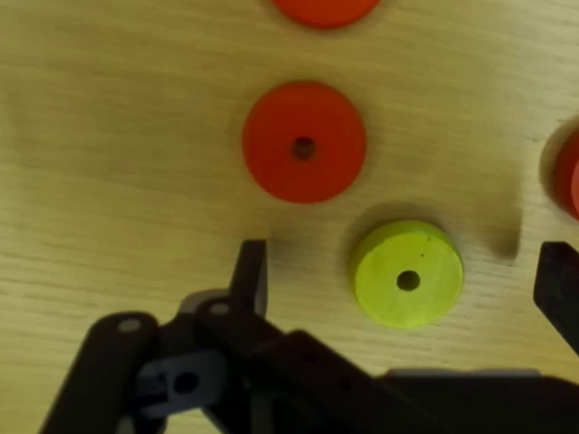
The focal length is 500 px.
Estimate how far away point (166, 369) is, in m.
0.109
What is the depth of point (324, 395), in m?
0.082
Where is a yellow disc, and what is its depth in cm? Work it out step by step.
Position in the image: (405, 266)
Endpoints: (352, 284), (461, 263)
Apparent span = sqrt((461 - 352)^2 + (284 - 263)^2) = 111 px
Physical span: about 3.5 cm
Depth = focal length * physical span / apparent span = 500 * 3.5 / 111 = 15.8 cm
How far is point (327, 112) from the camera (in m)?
0.145
